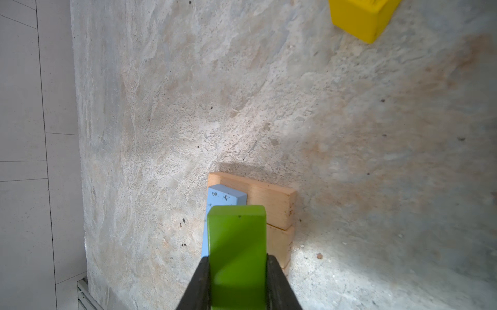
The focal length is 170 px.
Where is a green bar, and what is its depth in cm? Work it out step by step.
Pixel: (235, 223)
Opposite edges: (209, 258), (266, 257)
Size in the image = sqrt((266 - 209)^2 + (258 - 257)^2) = 57 px
True size: about 2.8 cm
Depth = focal length * true size / size in the image = 170 * 2.8 / 57 = 8.4 cm
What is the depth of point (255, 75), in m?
0.141
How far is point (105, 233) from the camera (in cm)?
33.4
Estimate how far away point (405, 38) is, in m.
0.091
